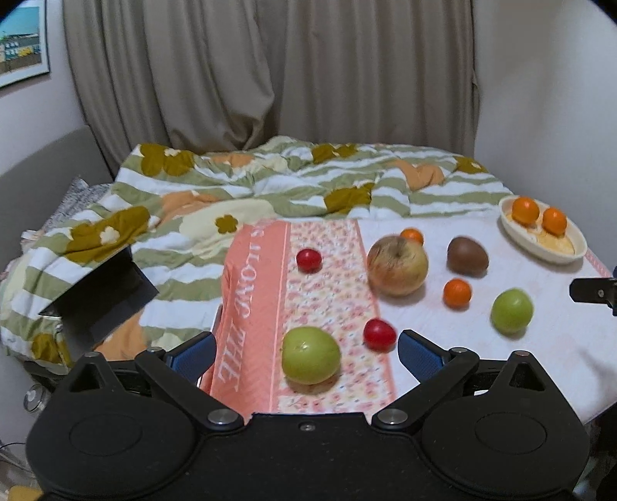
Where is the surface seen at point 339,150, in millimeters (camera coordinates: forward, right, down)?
(1292, 149, -571)

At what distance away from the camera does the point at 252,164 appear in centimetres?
103.4

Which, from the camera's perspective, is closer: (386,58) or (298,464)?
(298,464)

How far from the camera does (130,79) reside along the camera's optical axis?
1033 mm

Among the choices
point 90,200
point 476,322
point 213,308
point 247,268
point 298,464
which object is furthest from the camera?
point 90,200

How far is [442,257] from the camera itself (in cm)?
38.6

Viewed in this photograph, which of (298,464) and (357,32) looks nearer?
(298,464)

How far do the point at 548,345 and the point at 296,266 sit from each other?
35.1cm

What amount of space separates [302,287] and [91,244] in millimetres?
775

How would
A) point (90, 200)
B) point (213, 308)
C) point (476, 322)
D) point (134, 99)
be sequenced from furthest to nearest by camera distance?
point (134, 99), point (90, 200), point (213, 308), point (476, 322)

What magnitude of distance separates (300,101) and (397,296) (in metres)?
1.308

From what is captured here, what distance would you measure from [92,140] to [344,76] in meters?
1.398

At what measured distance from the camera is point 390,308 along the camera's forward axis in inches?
12.66

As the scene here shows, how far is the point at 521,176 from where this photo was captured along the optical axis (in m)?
0.978

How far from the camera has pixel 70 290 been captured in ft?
1.657

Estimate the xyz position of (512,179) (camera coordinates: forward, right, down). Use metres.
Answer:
(1.050, 0.958, -0.423)

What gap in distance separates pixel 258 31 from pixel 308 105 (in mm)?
490

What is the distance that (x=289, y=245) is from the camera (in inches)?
16.75

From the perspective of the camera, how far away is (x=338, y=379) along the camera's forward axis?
0.259m

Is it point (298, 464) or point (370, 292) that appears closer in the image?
point (298, 464)

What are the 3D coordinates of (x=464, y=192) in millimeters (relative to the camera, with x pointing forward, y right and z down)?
(918, 573, -283)

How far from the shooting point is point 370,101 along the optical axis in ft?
4.254

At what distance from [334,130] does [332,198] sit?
76.6 cm
